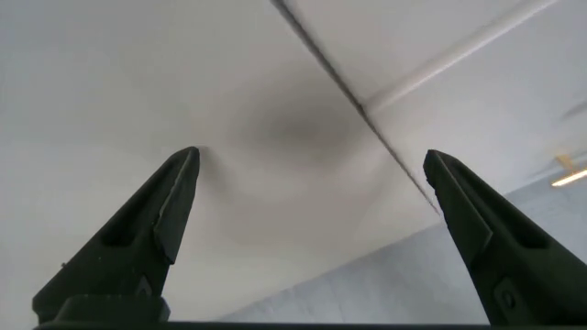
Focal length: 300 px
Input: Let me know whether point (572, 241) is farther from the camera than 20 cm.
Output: yes
